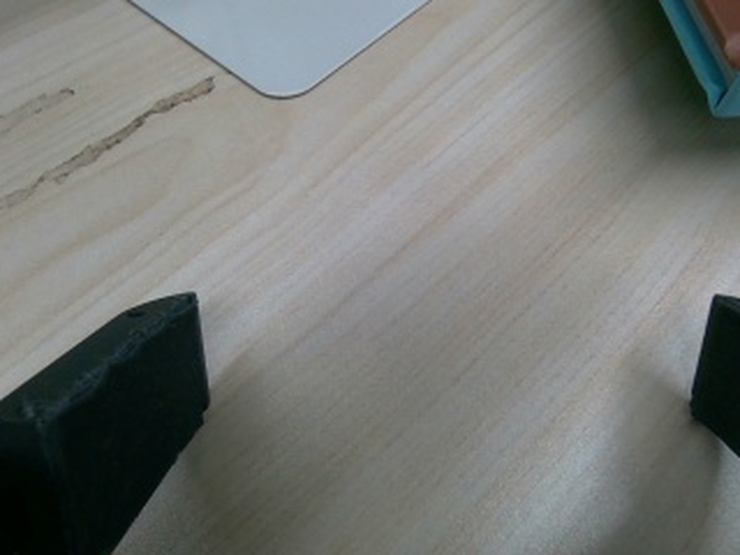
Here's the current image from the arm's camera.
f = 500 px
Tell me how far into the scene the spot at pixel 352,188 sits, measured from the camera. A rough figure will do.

12 cm

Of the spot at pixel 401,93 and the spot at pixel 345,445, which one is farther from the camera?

the spot at pixel 401,93

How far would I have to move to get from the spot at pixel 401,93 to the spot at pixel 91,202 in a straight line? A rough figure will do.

8 cm

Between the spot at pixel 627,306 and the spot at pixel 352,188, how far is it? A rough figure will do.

7 cm

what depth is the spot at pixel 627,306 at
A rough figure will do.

10 cm

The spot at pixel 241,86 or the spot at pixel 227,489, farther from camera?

the spot at pixel 241,86

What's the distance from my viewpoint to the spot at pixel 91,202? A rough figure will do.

12 cm

